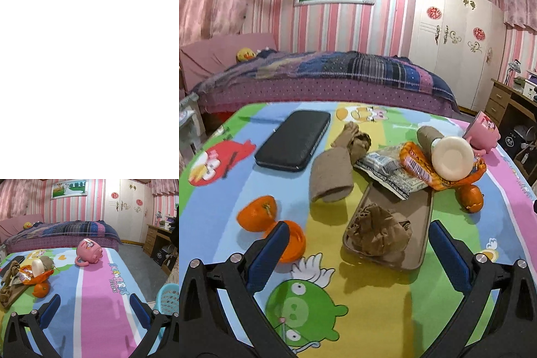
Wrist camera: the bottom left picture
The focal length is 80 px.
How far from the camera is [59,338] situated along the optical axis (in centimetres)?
10.3

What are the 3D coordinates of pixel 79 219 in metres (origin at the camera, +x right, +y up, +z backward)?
(-0.364, 1.680, -2.556)

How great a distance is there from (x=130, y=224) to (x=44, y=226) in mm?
2341

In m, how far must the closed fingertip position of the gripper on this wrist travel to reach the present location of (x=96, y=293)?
0.064

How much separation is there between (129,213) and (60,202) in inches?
91.55

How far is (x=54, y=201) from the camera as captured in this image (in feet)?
7.012

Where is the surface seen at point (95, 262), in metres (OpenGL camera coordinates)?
(0.021, 0.021, -0.291)

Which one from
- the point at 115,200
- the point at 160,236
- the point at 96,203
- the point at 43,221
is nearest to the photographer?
the point at 160,236

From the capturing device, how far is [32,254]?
1.154ft

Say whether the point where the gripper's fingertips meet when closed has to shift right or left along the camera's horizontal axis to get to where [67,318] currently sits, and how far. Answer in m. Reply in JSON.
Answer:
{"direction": "left", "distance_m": 0.052}

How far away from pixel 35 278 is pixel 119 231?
8.088 feet

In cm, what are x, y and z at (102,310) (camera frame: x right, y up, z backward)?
(2.4, -8.4, -15.3)

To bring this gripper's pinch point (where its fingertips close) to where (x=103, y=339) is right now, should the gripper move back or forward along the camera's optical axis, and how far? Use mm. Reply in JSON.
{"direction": "back", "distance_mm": 26}

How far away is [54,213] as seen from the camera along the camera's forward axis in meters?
2.407

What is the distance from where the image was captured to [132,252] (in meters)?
1.762

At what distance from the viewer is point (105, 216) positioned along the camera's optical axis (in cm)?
195.4

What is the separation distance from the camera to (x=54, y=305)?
8.9 centimetres

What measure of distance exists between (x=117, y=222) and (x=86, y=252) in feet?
7.450

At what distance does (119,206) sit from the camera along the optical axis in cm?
175.2

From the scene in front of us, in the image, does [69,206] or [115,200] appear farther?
[69,206]

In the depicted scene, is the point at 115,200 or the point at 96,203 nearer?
the point at 115,200

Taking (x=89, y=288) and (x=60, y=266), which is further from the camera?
(x=60, y=266)

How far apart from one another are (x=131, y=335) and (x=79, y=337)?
0.093m

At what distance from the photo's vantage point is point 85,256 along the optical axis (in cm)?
27.5

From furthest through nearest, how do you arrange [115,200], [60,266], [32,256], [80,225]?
[115,200], [80,225], [32,256], [60,266]

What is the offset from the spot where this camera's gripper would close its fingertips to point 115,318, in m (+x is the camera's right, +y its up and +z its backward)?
(0.040, -0.058, -0.008)

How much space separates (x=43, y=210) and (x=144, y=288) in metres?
3.709
